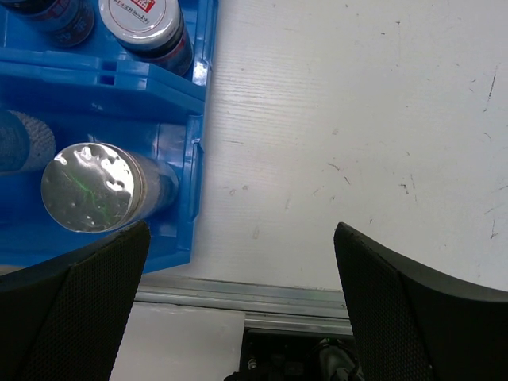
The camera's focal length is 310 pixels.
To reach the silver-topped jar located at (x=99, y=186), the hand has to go left.
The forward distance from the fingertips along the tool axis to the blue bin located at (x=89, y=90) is 13.4 cm.
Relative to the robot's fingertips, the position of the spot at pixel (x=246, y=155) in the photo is higher.
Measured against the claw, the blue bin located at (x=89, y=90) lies left.
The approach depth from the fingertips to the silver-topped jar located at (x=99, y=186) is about 4.1 cm.
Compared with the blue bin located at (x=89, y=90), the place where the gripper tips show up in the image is lower.
